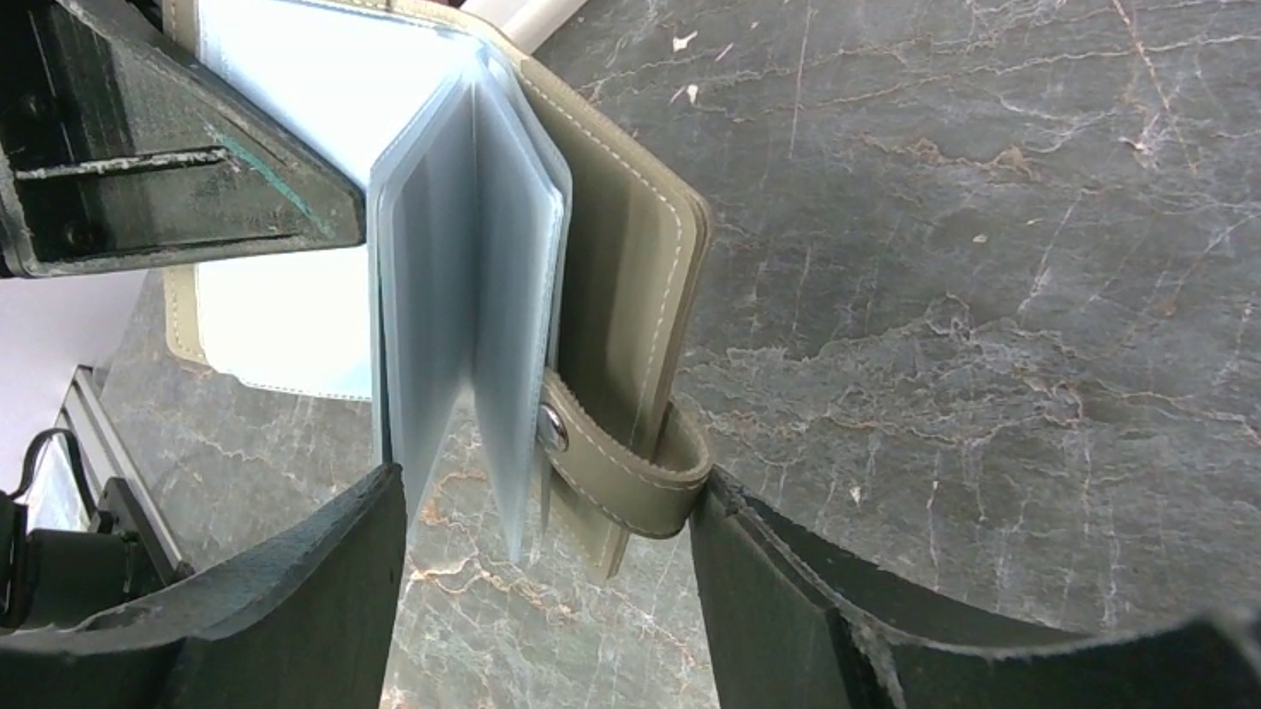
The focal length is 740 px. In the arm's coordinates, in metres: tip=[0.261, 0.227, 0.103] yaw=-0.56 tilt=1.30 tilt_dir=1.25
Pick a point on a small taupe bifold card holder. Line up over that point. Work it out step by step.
Small taupe bifold card holder: pixel (511, 298)
Spot straight below the gripper: (546, 477)
Gap right in the image ≈ 0.010 m, after correcting for the viewing angle (in raw pixels, the point is left of the landing spot)
Gap up in the image ≈ 0.029 m
Image right, in the arm's axes = (cos(yaw), sin(yaw)) = (cos(-0.56), sin(-0.56)) = (0.847, -0.531)
Image up, in the arm's axes = (-sin(yaw), cos(yaw)) = (0.531, 0.847)
Move = gap right × image right + gap up × image up = 0.010 × (0.847, -0.531) + 0.029 × (0.531, 0.847) = (0.024, 0.019) m
Goal = tip + move = (0.261, 0.227) + (0.024, 0.019) = (0.285, 0.246) m
Length of the move = √(0.024² + 0.019²) = 0.031 m
Already lined up (within 0.02 m)? 0.031 ≥ 0.02, so no
